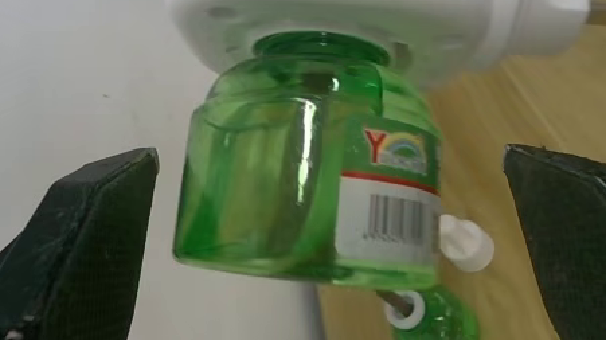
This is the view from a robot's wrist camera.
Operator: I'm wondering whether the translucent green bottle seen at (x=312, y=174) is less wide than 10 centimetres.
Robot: Yes.
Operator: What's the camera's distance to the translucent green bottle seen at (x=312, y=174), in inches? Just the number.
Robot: 3.1
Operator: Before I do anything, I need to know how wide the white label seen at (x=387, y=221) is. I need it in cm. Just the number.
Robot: 1.1
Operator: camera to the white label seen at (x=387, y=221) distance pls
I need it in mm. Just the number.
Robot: 80
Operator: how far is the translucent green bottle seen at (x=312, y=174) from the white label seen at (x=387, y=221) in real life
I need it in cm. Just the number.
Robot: 1.3
